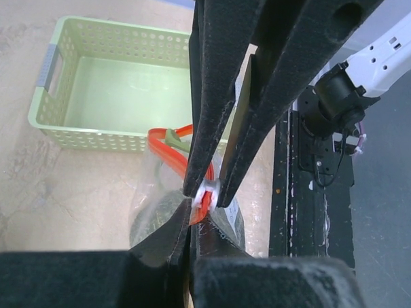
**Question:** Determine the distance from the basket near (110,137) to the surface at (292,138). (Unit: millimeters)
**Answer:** 331 mm

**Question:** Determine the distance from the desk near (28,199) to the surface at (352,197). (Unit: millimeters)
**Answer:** 535 mm

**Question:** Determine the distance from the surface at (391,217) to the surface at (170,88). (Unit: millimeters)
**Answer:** 474 mm

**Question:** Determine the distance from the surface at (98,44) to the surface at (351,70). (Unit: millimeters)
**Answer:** 422 mm

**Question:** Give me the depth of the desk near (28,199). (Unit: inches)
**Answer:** 15.1 in

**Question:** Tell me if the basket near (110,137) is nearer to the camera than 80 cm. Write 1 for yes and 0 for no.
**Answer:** 1

